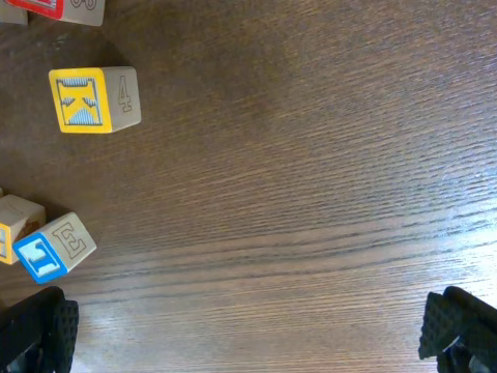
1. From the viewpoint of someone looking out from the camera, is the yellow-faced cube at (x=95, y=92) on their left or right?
Left
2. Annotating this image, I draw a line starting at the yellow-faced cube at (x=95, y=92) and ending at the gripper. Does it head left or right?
Right
